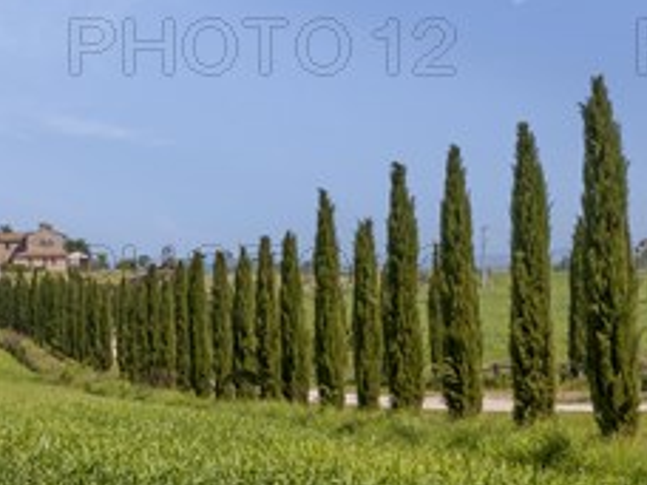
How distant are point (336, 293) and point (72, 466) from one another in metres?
24.4

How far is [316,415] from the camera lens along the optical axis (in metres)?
27.4

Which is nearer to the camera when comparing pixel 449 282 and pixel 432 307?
pixel 449 282

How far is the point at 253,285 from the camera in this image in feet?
141

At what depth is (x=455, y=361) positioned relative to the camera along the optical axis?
28.1 metres

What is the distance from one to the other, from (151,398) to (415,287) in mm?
11511

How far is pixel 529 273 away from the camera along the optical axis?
85.6ft

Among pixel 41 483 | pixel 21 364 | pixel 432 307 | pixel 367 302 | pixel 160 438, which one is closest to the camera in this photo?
pixel 41 483

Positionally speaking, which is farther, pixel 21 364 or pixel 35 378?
pixel 21 364

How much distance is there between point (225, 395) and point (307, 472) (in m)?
32.0

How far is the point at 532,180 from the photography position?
1057 inches

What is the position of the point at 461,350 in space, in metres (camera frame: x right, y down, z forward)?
(2.98, 2.32, 28.20)

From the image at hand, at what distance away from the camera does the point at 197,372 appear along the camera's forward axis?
44671 mm

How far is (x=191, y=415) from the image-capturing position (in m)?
23.7

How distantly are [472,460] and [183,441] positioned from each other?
3.63 metres

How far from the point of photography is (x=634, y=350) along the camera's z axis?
69.3ft

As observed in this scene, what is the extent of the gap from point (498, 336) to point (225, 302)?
95.4 feet

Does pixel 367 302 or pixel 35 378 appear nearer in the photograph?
pixel 367 302

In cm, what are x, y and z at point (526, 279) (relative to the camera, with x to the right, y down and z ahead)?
(408, 73, 2603)

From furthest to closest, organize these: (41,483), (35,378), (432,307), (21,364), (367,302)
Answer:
(21,364) → (35,378) → (432,307) → (367,302) → (41,483)

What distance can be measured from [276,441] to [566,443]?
3742mm

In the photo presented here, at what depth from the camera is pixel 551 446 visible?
55.6 feet

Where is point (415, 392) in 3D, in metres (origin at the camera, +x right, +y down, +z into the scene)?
(2.18, 3.53, 30.87)
